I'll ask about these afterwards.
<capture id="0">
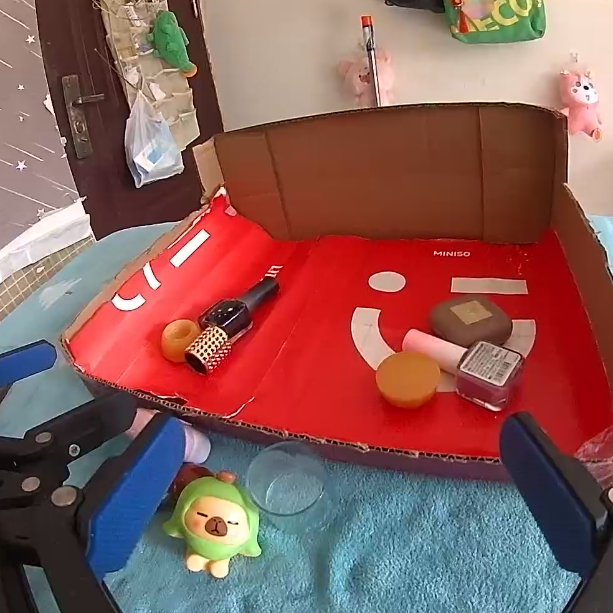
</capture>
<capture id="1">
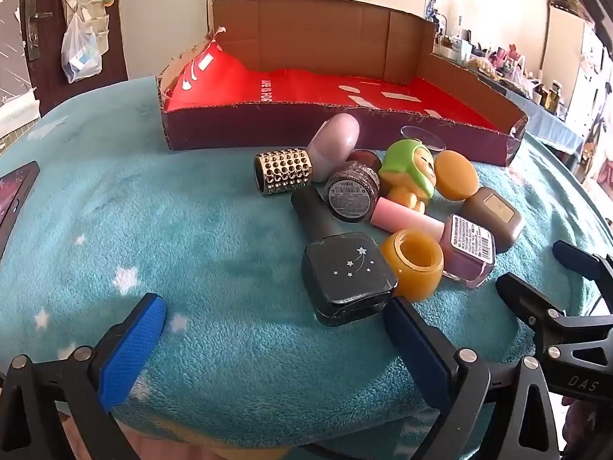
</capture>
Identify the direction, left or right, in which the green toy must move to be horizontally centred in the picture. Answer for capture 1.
Left
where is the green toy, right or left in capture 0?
Left
